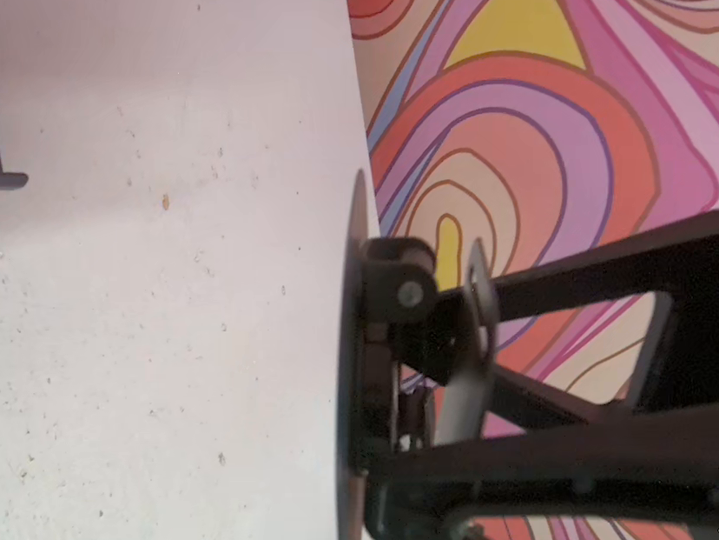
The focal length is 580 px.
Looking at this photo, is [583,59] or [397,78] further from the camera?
[397,78]

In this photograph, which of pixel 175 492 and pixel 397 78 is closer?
pixel 175 492

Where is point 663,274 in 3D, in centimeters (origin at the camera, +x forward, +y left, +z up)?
(16.1, -7.1, -0.2)

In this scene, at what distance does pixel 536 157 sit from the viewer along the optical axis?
0.594 meters

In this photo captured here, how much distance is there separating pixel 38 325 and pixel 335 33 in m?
0.390

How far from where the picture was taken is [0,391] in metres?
0.189

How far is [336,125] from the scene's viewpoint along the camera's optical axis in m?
0.514

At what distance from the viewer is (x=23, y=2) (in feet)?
0.728

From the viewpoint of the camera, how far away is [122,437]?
0.243 m

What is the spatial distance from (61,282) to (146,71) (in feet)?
0.391

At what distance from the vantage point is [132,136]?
273 mm

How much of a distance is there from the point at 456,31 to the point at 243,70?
0.923 feet

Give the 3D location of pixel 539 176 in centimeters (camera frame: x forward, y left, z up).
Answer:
(59.4, -15.5, 7.6)

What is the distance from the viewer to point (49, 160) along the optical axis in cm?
22.4

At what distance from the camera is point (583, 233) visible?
59.1 cm

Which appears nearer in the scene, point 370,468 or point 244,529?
point 370,468

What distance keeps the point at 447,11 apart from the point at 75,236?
1.511 feet

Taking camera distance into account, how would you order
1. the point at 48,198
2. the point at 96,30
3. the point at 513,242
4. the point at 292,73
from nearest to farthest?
the point at 48,198 → the point at 96,30 → the point at 292,73 → the point at 513,242

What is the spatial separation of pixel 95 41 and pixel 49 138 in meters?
0.057

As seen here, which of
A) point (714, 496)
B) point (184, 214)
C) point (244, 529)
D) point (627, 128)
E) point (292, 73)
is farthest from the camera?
point (627, 128)

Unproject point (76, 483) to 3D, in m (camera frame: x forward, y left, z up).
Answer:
(0.216, 0.117, -0.083)

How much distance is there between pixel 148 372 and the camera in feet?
0.869

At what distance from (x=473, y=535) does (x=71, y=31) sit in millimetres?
246
